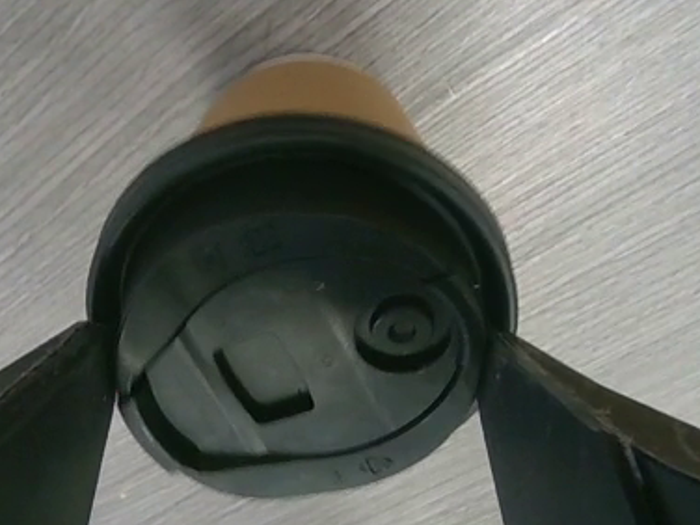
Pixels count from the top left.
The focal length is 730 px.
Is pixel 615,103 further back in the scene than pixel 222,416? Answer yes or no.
yes
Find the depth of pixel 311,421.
14.7 centimetres
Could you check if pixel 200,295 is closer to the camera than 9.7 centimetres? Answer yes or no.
no
